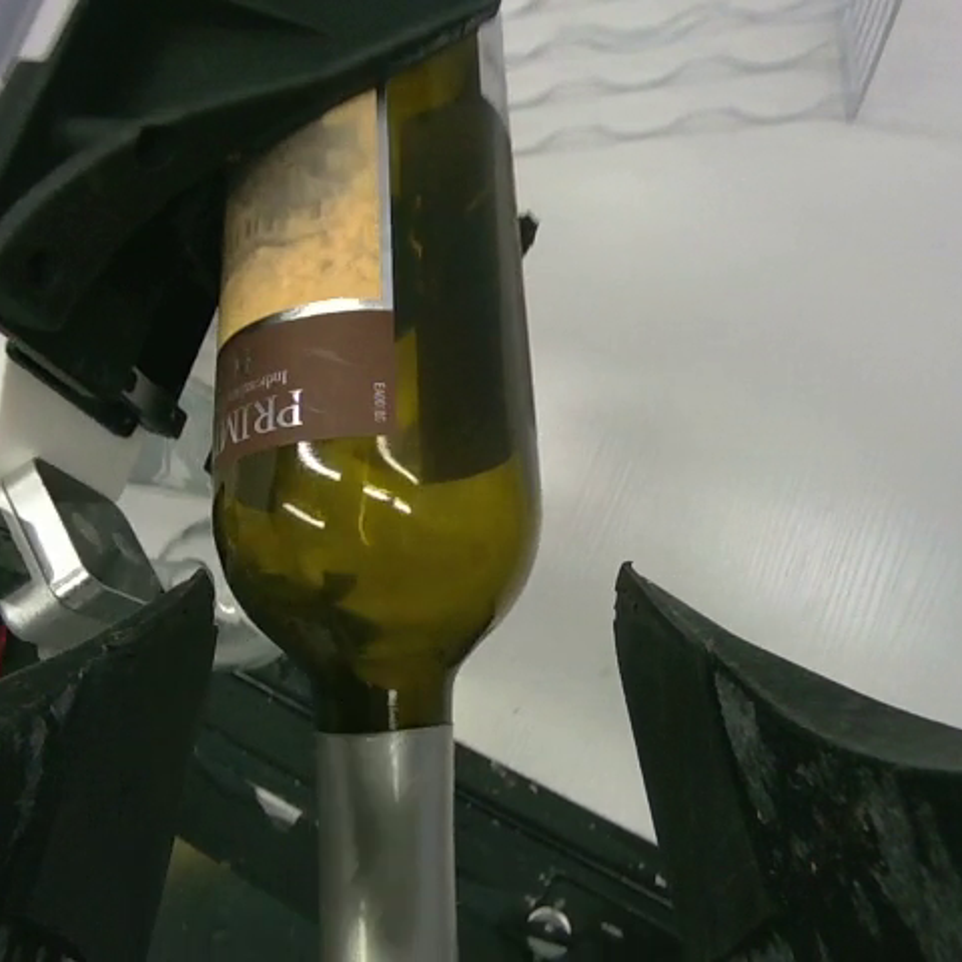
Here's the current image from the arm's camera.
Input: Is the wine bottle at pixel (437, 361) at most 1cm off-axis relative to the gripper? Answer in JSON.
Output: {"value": false}
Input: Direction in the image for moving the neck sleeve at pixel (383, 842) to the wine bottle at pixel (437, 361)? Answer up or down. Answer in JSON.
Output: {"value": "up"}
